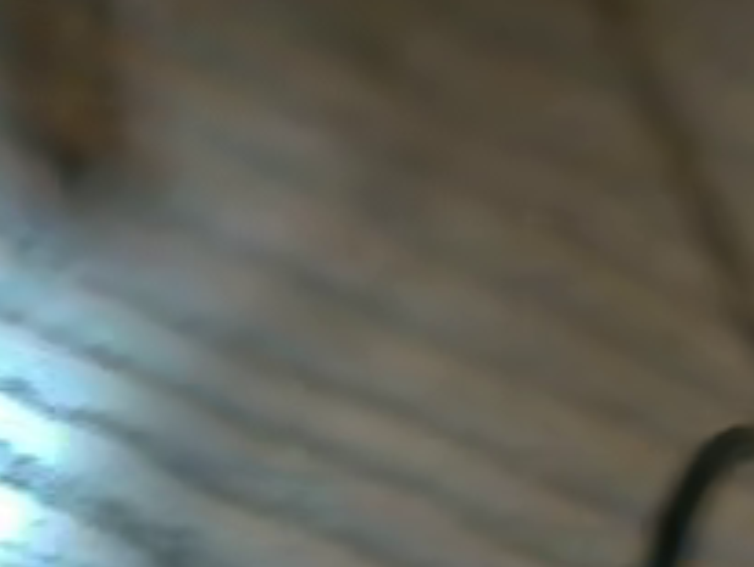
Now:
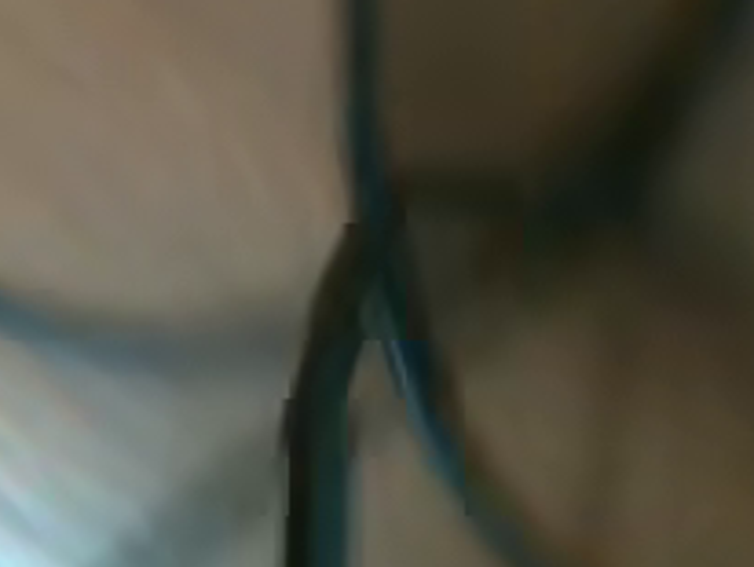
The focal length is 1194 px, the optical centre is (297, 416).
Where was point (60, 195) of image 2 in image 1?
out of view
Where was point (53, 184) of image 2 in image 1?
out of view
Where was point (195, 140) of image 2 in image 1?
out of view
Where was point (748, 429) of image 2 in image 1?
out of view
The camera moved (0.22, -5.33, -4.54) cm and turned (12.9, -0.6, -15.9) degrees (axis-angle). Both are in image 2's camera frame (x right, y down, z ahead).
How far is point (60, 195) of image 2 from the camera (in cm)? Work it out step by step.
Match in image 1: out of view, so can't triangulate
Depth by eye ≈ 18.8 cm
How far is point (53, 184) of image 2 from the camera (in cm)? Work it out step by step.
Match in image 1: out of view, so can't triangulate
Depth by eye ≈ 18.8 cm
